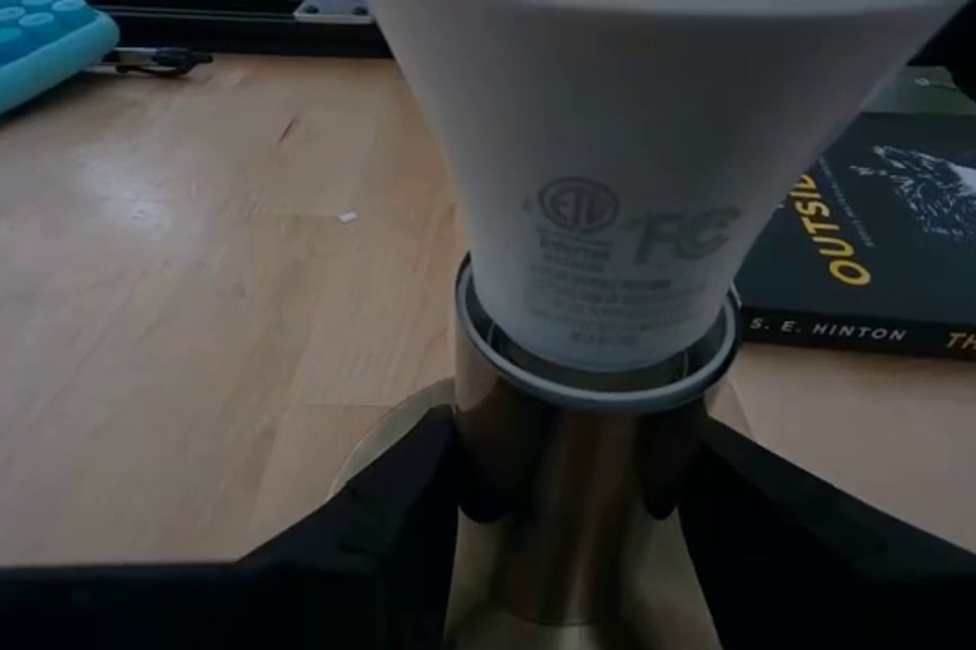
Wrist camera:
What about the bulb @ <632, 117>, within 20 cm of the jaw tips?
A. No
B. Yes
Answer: B.
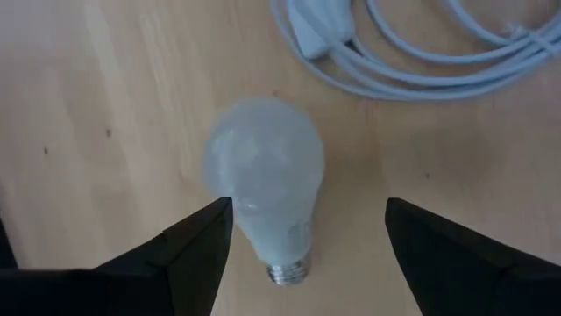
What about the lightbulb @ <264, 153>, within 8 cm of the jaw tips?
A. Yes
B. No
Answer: A.
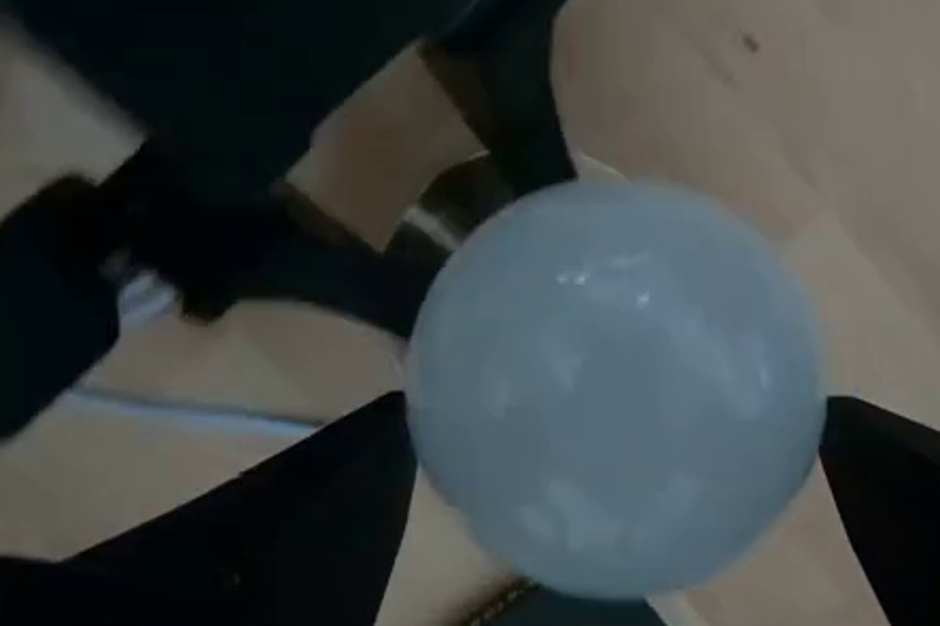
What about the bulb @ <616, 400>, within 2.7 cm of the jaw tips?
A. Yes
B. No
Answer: A.
